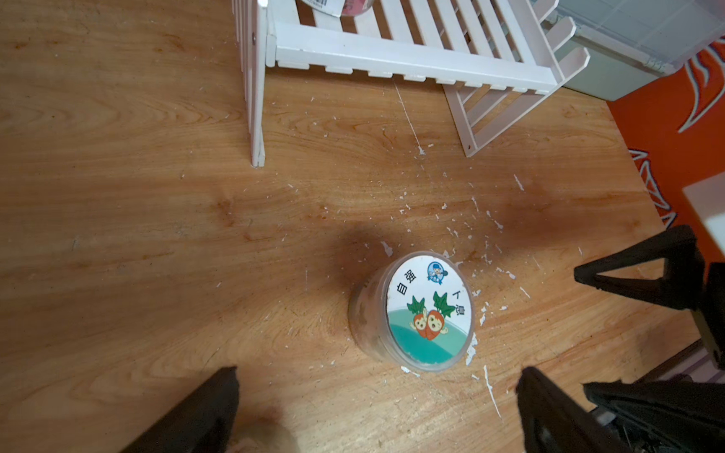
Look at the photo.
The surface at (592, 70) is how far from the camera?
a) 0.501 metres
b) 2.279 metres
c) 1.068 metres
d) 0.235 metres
a)

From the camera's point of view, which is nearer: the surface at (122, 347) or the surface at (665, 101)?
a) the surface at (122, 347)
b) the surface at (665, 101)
a)

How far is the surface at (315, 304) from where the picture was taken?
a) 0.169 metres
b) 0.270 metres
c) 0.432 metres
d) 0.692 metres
b)

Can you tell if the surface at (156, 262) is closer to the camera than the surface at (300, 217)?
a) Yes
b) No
a)

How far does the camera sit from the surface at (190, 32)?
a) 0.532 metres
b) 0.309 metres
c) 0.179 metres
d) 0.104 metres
b)

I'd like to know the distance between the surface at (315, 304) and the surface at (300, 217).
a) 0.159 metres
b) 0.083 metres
b)

